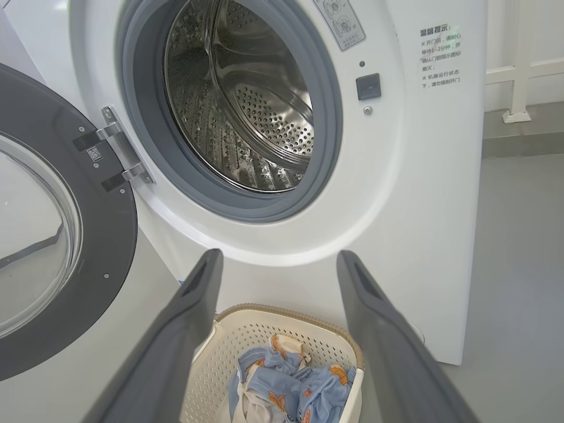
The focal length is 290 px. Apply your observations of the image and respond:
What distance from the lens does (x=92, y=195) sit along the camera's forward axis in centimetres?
43.1

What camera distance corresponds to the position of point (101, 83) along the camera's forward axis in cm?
41.3

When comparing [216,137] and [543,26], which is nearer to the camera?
[216,137]

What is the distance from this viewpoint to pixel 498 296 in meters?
0.542

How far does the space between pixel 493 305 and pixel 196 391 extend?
545 mm

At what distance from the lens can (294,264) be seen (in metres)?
0.459

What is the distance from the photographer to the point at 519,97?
2.814 feet

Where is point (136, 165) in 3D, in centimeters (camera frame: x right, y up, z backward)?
(-24.8, 7.8, -48.0)

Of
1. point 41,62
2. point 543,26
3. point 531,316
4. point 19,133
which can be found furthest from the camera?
point 543,26

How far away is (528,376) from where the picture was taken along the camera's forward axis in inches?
16.61

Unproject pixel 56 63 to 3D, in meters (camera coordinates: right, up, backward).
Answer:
(-0.333, 0.219, -0.402)

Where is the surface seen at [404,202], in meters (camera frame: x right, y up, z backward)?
(0.133, 0.009, -0.320)

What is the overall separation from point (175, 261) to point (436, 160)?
0.529 metres

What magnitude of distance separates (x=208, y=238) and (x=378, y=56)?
397 millimetres

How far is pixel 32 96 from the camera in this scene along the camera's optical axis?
14.14 inches

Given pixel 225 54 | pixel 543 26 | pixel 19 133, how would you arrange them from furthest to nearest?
pixel 543 26, pixel 225 54, pixel 19 133

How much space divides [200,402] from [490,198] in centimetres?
82.6

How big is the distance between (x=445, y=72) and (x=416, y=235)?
0.176m

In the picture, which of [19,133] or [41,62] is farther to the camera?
[41,62]

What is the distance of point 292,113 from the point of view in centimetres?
66.8

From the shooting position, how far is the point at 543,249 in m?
0.598

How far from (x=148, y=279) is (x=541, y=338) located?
0.957 m

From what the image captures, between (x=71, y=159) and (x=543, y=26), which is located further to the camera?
(x=543, y=26)
